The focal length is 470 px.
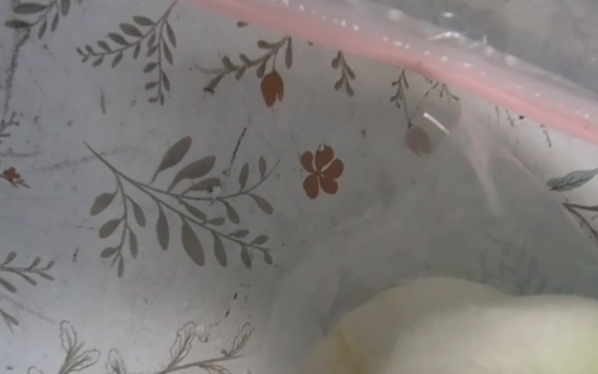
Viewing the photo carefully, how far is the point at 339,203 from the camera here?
17.2 centimetres

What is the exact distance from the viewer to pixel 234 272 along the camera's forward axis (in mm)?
160

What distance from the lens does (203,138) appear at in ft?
0.53

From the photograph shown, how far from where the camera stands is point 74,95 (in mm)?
152

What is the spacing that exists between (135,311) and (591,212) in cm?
18.4

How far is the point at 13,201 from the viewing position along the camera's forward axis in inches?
5.66

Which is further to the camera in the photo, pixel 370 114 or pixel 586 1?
pixel 586 1

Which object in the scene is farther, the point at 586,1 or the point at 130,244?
the point at 586,1

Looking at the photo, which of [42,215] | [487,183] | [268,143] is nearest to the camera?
[42,215]

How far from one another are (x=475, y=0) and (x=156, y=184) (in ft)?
0.44

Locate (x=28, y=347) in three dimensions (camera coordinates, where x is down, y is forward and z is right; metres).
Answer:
(0.047, 0.141, -0.085)

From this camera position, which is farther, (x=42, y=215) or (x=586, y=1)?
(x=586, y=1)

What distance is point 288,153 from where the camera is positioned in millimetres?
169

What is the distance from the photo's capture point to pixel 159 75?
159 millimetres

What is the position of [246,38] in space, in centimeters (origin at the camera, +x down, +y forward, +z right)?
(-4.5, 16.8, -1.8)

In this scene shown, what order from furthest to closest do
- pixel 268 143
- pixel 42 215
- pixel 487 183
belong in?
pixel 487 183 > pixel 268 143 > pixel 42 215

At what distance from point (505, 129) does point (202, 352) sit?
0.14m

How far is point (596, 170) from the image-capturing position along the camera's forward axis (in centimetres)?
20.3

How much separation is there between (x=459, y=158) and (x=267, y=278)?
0.279 ft

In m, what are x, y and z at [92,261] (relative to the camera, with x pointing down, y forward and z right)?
(0.023, 0.148, -0.066)

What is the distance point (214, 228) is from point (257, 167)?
0.02m

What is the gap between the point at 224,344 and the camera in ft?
0.52

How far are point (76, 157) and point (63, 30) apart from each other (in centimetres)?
3.6
